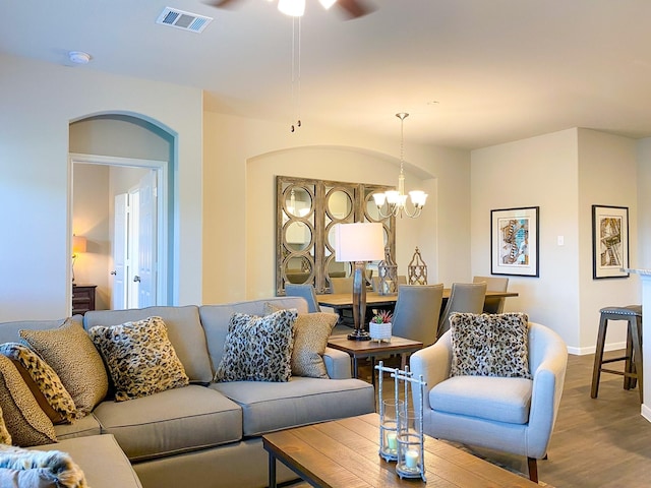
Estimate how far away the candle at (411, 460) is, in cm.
177.0
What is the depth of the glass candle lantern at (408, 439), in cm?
179.8
